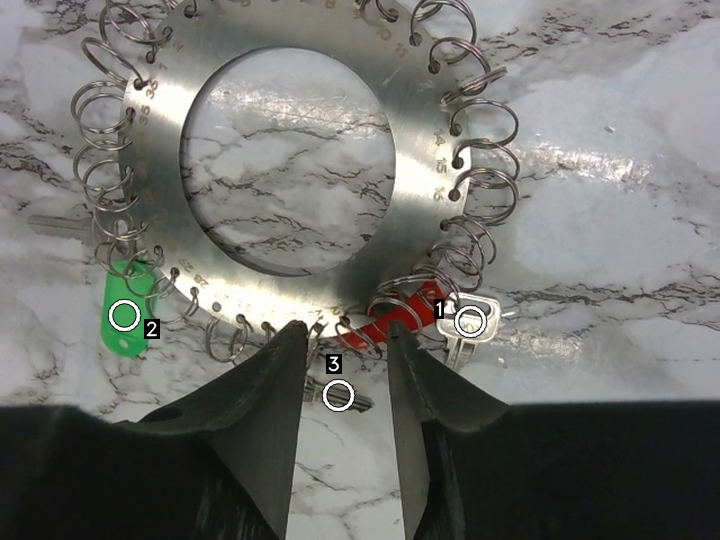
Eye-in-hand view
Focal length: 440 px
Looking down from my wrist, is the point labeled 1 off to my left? No
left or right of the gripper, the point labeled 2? left
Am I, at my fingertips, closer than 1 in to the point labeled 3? No
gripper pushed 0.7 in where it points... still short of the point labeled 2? Yes
